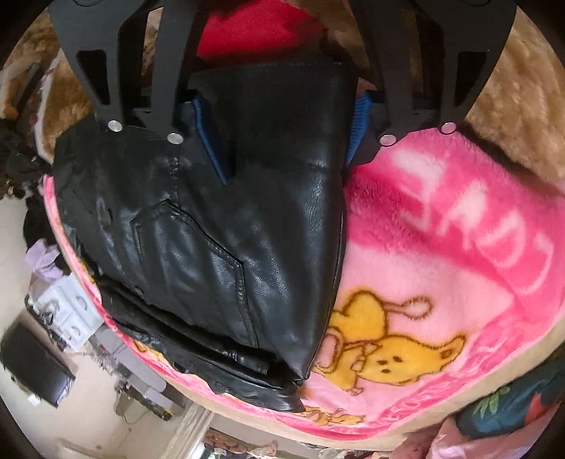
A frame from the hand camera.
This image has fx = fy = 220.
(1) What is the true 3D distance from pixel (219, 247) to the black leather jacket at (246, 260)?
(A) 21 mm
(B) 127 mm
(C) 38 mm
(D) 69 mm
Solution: A
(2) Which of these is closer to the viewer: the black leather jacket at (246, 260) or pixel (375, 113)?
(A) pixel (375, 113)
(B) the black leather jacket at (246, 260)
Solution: A
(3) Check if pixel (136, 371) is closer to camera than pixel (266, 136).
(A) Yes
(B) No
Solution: B
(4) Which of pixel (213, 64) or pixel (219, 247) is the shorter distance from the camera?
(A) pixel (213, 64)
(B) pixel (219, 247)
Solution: A
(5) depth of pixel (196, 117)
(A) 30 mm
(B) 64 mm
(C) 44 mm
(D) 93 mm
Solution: B
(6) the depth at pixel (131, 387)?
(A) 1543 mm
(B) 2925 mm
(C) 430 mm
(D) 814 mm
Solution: A
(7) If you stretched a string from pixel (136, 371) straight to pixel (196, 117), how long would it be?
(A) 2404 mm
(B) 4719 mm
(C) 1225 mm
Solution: A
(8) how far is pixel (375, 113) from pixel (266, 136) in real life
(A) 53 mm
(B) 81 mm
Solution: A
